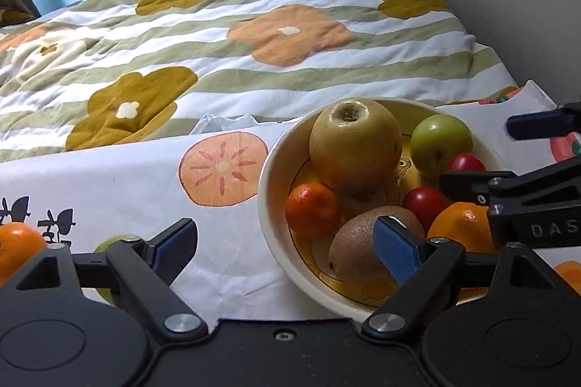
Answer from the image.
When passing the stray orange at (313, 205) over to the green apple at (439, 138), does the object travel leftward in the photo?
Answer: no
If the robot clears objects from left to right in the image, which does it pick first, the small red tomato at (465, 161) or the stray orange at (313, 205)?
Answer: the stray orange
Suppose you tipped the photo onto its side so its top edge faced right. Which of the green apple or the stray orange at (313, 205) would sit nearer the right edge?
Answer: the green apple
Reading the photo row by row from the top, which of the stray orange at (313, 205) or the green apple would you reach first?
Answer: the green apple
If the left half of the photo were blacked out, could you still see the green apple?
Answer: yes
